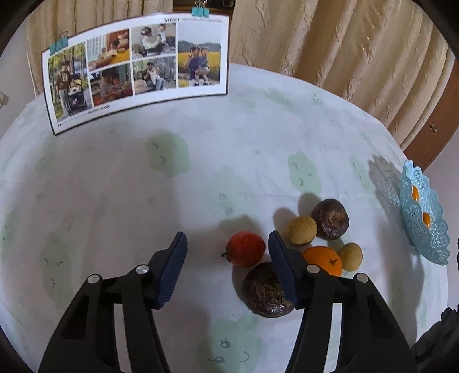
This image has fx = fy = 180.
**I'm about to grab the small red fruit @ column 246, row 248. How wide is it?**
Around 2.6 centimetres, I'd say.

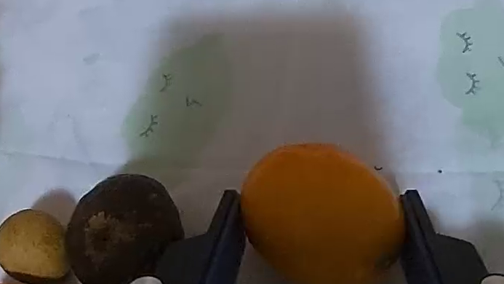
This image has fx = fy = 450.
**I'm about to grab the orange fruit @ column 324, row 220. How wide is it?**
Around 4.3 centimetres, I'd say.

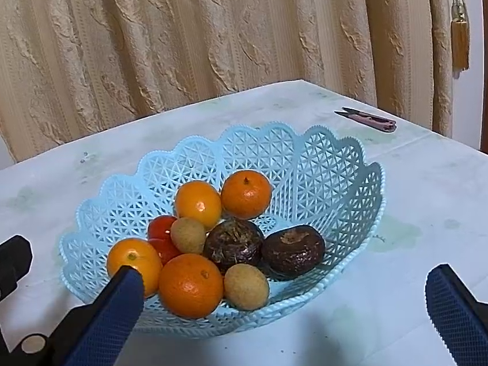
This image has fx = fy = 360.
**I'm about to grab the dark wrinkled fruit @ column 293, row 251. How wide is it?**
Around 3.8 centimetres, I'd say.

